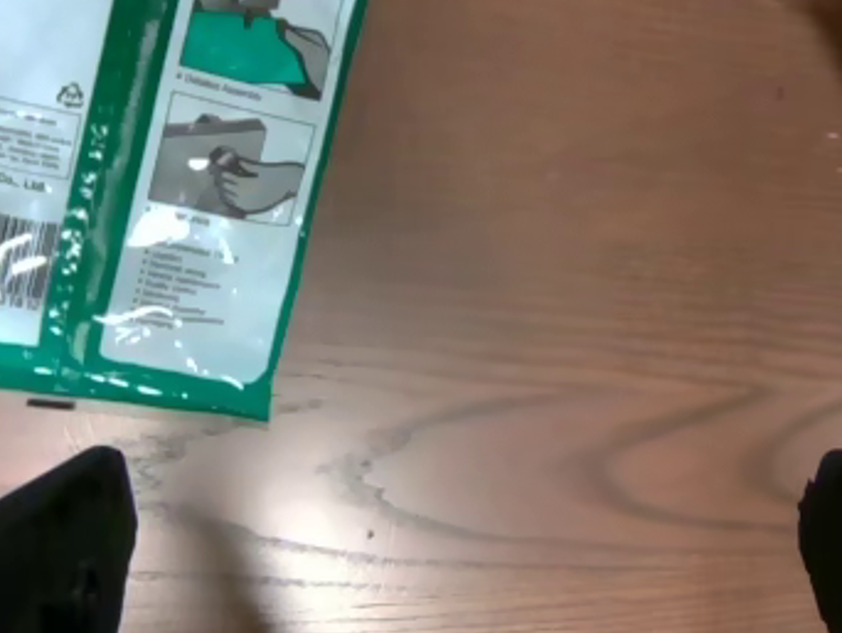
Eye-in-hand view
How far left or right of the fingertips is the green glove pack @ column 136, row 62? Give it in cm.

That's 10.8 centimetres to the left.

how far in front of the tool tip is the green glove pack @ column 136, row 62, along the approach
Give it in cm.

Close to 18.9 centimetres.

